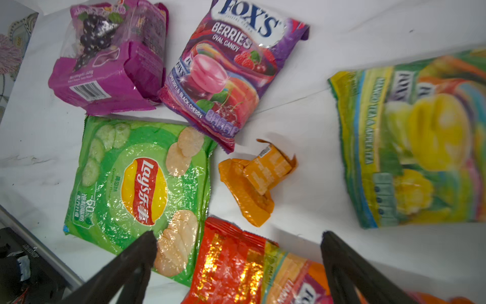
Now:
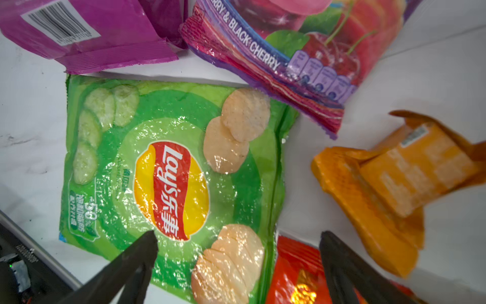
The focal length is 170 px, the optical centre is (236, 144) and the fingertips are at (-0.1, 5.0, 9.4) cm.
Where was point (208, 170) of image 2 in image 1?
[168, 175]
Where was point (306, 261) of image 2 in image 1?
[220, 229]
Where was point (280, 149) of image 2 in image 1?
[207, 161]
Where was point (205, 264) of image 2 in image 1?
[163, 240]
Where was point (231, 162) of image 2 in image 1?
[181, 169]
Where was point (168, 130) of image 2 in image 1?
[146, 150]
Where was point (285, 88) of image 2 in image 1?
[207, 127]
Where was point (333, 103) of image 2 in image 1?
[228, 135]
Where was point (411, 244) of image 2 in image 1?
[266, 210]
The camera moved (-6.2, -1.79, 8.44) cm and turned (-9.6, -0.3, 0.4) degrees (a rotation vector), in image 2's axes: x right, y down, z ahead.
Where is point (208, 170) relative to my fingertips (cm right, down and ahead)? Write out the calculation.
Match in image 1: (168, 175)
Lens distortion: small
With the camera's turn undone = (168, 175) rotated by (9.6, 0.3, -0.4) degrees = (170, 147)
Parallax in x = 170 - 208 = -38 px
Pixels from centre = 170 - 236 = -66 px
Depth = (focal length * move right - pixels from centre * move ahead) / parallax = (170 * (-6.2) - (-66) * 8.44) / (-38) = (-1054 - (-557.04)) / (-38) = -496.96 / (-38) = 13.1 cm
Right of the camera = (x - centre x) * depth / focal length = (208 - 236) * 13.1 / 170 = -2.2 cm
Down from the camera = (y - centre y) * depth / focal length = (170 - 144) * 13.1 / 170 = 2.0 cm
From the fingertips = (right, down, depth) - fingertips = (-2.2, 2.0, 13.1) - (-0.1, 5.0, 9.4) = (-2.1, -3.0, 3.7) cm
Would the fingertips close on that exact spot? no
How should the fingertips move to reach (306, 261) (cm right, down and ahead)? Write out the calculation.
Match in image 1: (220, 229)
Lens distortion: small
With the camera's turn undone = (220, 229) rotated by (9.6, 0.3, -0.4) degrees = (222, 196)
Parallax in x = 222 - 306 = -84 px
Pixels from centre = 222 - 236 = -14 px
Depth = (focal length * move right - pixels from centre * move ahead) / parallax = (170 * (-6.2) - (-14) * 8.44) / (-84) = (-1054 - (-118.16)) / (-84) = -935.84 / (-84) = 11.1 cm
Right of the camera: about 4.6 cm
Down from the camera: about 7.2 cm
From the fingertips = (right, down, depth) - fingertips = (4.6, 7.2, 11.1) - (-0.1, 5.0, 9.4) = (4.7, 2.2, 1.7) cm
Would the fingertips close on that exact spot? no
